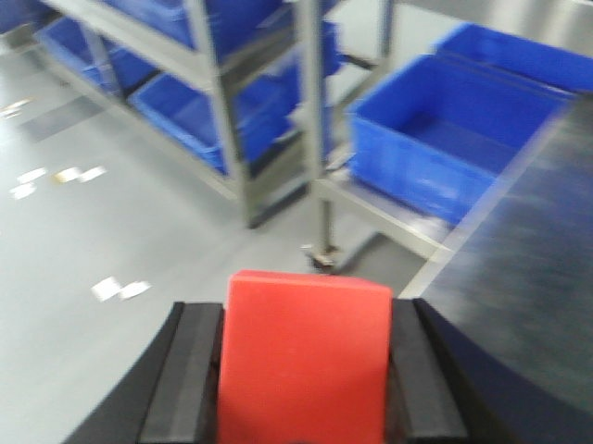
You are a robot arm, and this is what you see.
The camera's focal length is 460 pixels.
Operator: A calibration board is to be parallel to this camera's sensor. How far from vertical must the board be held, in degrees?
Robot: 48
